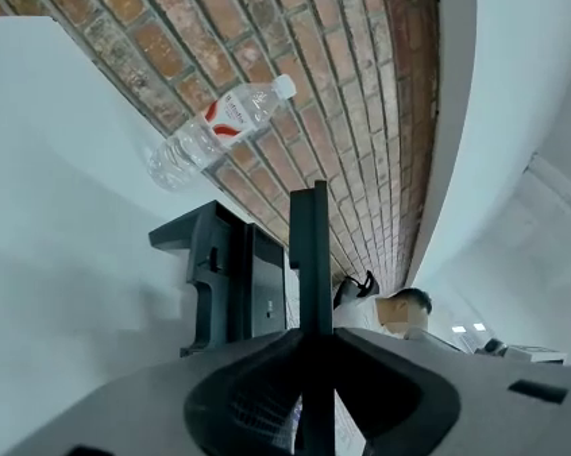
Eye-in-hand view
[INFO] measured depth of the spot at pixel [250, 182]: 51.3 centimetres
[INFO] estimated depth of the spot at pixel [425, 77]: 42.9 centimetres
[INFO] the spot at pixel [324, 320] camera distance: 9.9 centimetres
